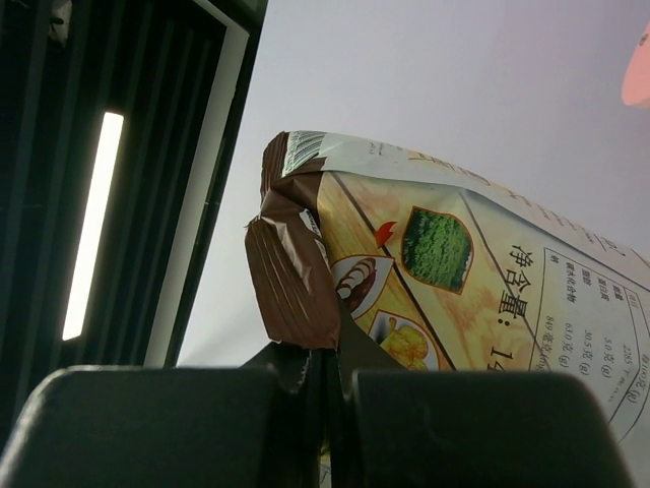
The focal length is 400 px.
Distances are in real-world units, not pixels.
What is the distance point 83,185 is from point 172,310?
113.2cm

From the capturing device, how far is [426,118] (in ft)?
2.171

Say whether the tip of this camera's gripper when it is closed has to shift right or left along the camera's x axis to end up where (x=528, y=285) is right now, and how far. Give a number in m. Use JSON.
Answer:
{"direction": "right", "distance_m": 0.084}

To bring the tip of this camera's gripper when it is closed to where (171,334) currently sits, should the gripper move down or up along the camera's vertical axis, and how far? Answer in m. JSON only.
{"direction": "down", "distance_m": 0.577}

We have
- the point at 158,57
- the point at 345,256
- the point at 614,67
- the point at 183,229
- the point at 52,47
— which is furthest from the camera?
the point at 183,229

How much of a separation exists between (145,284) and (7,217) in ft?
3.145

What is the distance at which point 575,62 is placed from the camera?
23.21 inches

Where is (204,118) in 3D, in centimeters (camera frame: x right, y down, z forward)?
(-76.7, -80.1, 244.1)

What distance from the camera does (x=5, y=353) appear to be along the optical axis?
182.5 centimetres

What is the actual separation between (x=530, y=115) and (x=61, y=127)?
175.9 centimetres

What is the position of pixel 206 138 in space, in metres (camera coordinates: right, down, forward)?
(-0.756, -0.676, 2.447)

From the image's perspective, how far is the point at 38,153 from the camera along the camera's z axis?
1603mm

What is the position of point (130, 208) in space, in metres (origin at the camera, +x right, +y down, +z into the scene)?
(-1.073, -0.213, 2.136)

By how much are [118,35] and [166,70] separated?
336 mm

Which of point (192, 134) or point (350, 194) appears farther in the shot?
point (192, 134)

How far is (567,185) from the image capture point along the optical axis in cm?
61.8

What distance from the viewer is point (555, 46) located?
1.947 ft

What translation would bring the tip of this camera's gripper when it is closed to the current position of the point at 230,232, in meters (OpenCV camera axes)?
(-0.202, -0.053, 0.669)

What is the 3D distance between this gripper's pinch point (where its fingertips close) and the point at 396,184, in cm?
5.2

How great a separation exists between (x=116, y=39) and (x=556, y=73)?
1.792 meters

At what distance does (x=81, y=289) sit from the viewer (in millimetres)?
2021

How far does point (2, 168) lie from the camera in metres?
1.522

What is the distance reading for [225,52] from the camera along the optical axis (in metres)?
2.359

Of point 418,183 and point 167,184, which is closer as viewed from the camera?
point 418,183

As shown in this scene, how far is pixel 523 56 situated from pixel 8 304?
2.122 metres

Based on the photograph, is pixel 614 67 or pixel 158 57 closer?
pixel 614 67

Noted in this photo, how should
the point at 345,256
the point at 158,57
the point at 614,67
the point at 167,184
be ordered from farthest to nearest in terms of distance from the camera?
1. the point at 167,184
2. the point at 158,57
3. the point at 614,67
4. the point at 345,256
